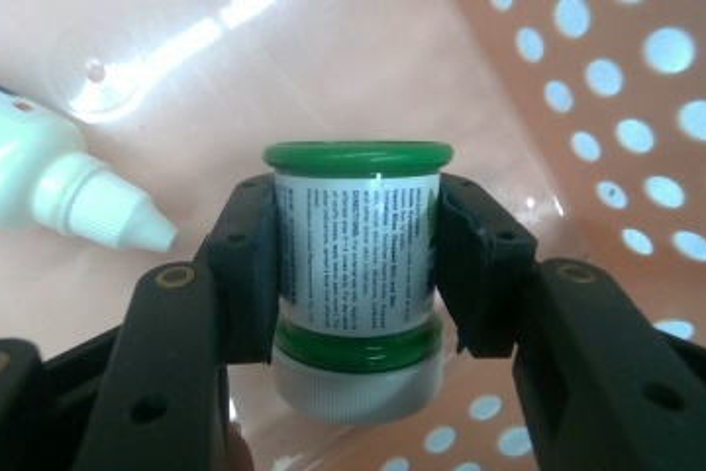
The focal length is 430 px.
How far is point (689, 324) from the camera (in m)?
0.10
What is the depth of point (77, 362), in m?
0.06
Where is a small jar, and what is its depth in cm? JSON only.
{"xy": [353, 275], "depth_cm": 7.6}
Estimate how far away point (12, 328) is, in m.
0.12
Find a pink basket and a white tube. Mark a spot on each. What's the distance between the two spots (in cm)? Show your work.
Pink basket: at (622, 108), depth ≈ 9.4 cm
White tube: at (24, 165), depth ≈ 9.3 cm
Difference across the image ≈ 13.3 cm
Depth difference = 9.4 - 9.3 = 0.1 cm
Total distance = sqrt(difference across the image^2 + depth difference^2) = sqrt(13.3^2 + 0.1^2) = 13.3 cm
